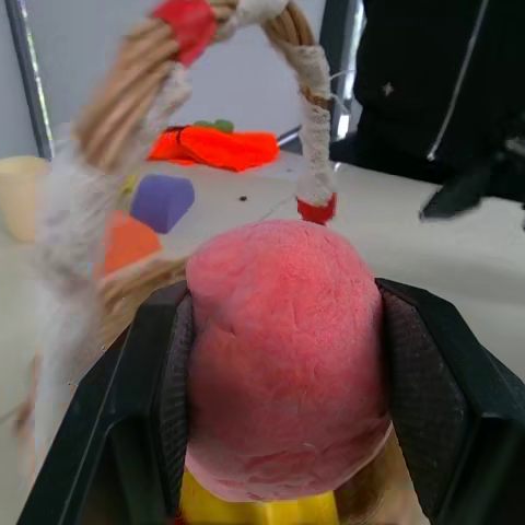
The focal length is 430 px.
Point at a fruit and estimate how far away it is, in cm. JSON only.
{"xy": [282, 356], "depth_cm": 7.7}
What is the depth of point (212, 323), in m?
0.084
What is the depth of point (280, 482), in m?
0.086
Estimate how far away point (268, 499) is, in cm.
9.2
